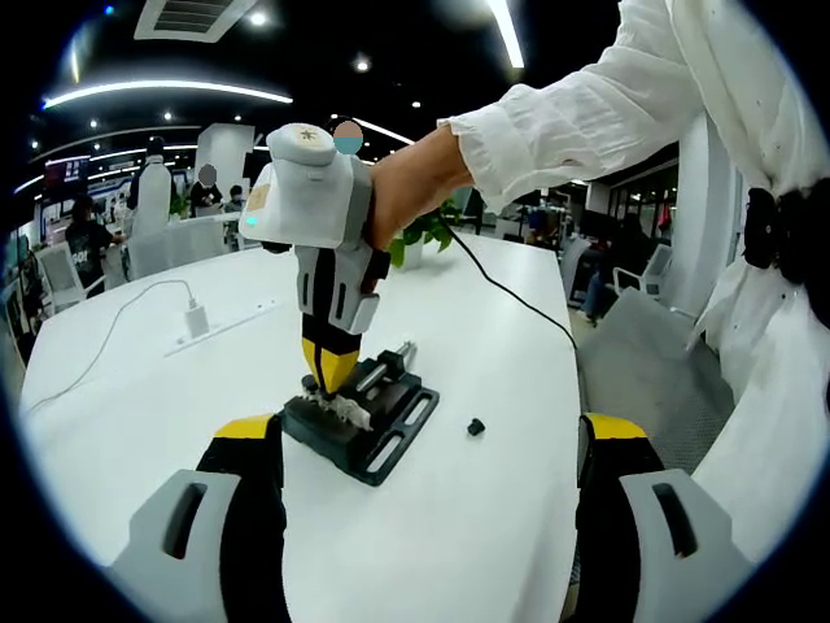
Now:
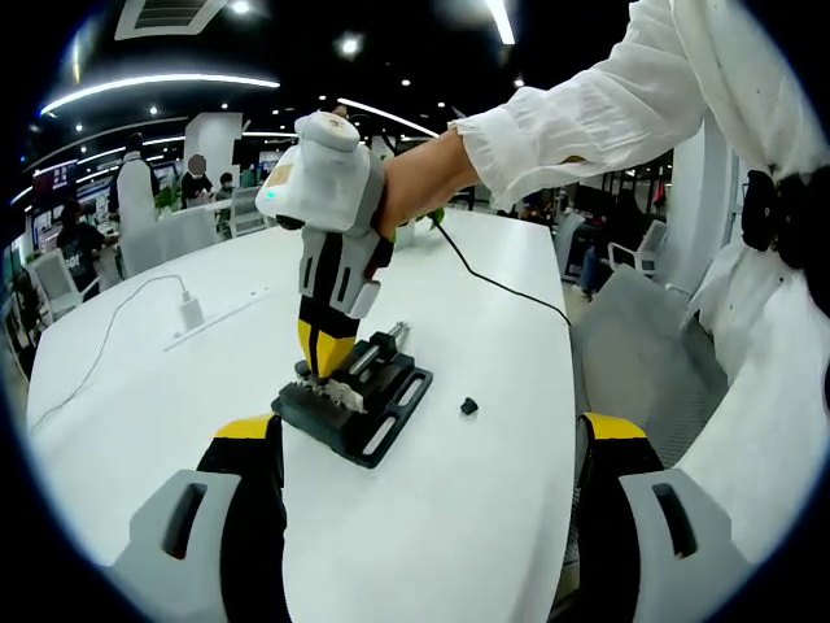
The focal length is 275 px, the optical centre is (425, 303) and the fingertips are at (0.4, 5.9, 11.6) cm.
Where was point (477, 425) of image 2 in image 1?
[483, 445]
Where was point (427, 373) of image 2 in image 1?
[434, 393]
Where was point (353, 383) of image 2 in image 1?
[360, 400]
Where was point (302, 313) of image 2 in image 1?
[305, 331]
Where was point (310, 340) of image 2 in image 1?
[315, 357]
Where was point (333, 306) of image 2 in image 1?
[333, 324]
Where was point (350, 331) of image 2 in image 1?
[351, 348]
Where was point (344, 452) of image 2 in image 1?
[348, 468]
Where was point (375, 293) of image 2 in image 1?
[374, 308]
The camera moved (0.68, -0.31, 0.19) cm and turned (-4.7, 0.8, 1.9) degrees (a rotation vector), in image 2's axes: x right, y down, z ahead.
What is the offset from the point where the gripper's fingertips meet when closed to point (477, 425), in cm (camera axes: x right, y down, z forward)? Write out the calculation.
Match in image 1: (483, 445)
Lens distortion: too large to triangulate
Depth ≈ 27.3 cm
Right of the camera ≈ 5.6 cm
Down from the camera ≈ 13.2 cm
From the fingertips = (right, down, depth) - fingertips = (5.6, 13.2, 27.3) - (0.4, 5.9, 11.6) = (5.2, 7.3, 15.7) cm
Between the fingers? no
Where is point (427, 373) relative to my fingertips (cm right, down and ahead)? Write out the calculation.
Match in image 1: (434, 393)
Lens distortion: small
With the camera's turn undone = (434, 393) rotated by (4.7, -0.8, -1.9) degrees = (433, 368)
Disparity in x = 433 - 427 = 6 px, too small to triangulate
Depth ≈ 33.7 cm
Right of the camera = (x - centre x) · depth / focal length = (427 - 425) · 33.7 / 275 = 0.2 cm
Down from the camera = (y - centre y) · depth / focal length = (373 - 303) · 33.7 / 275 = 8.6 cm
From the fingertips = (right, down, depth) - fingertips = (0.2, 8.6, 33.7) - (0.4, 5.9, 11.6) = (-0.2, 2.7, 22.1) cm
Between the fingers? no
